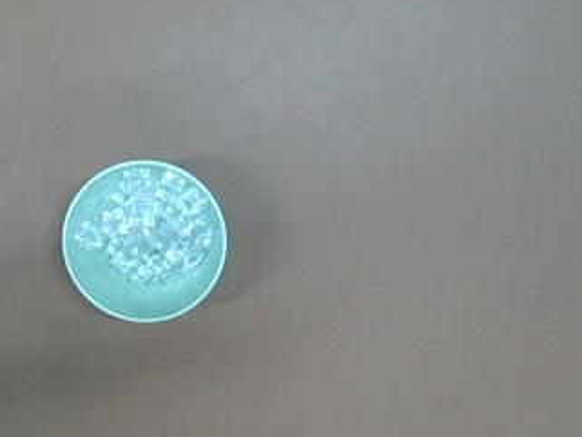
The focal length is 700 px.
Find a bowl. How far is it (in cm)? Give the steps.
Pixel: (151, 303)
Endpoints: (62, 241), (225, 241)
Apparent span = 225 - 62 = 163 px
Actual span ≈ 13.6 cm
Distance from the camera = focal length × actual span / apparent span = 700 × 13.6 / 163 = 58.4 cm
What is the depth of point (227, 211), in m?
0.627
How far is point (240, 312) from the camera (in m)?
0.639
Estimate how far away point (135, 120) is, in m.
0.613
